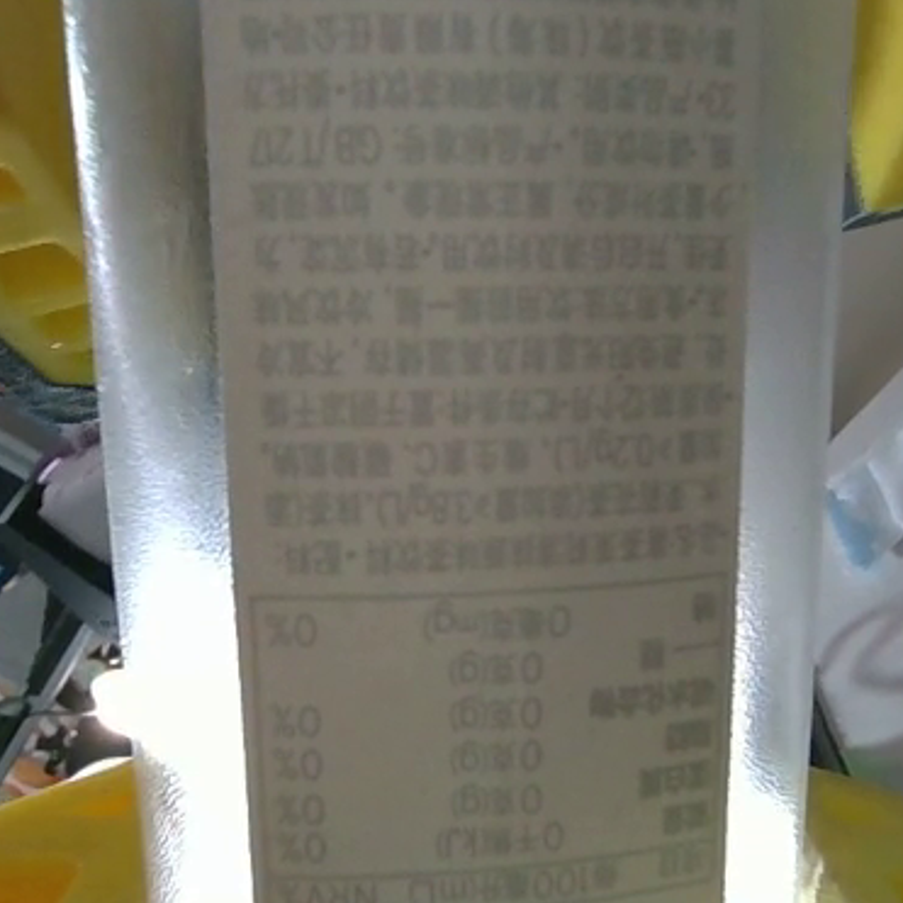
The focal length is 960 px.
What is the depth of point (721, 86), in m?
0.064
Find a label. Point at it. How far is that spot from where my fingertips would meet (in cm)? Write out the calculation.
Where the fingertips would meet: pixel (481, 806), depth ~ 9.4 cm
Label: pixel (480, 88), depth ~ 6.0 cm
Forward = object depth - fingertip depth = 6.0 - 9.4 = -3.4 cm
Right of the fingertips ~ -0.1 cm
Down from the fingertips ~ -5.7 cm
Distance = sqrt(forward**2 + right**2 + down**2) = sqrt((-3.4)**2 + (-0.1)**2 + (-5.7)**2) = 6.6 cm
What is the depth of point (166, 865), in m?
0.069
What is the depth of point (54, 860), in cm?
7.1
